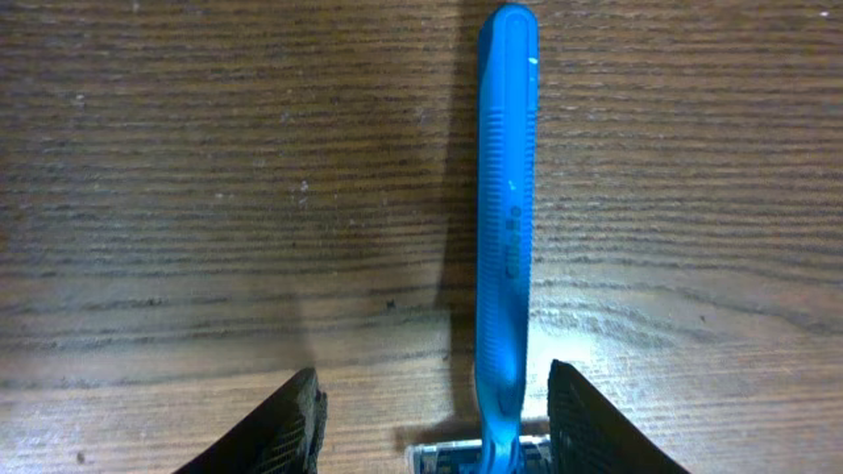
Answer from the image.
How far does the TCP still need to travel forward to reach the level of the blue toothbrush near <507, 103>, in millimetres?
Approx. 14 mm.
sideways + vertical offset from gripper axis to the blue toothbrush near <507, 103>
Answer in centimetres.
Aligning the claw with the blue toothbrush near <507, 103> in gripper coordinates takes 1.8 cm to the right and 6.0 cm up.
